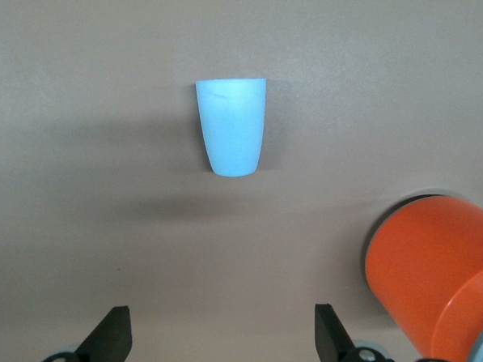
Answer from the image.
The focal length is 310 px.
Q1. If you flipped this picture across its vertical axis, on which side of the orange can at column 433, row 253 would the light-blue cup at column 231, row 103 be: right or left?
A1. right

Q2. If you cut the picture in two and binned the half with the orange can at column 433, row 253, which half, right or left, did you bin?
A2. right

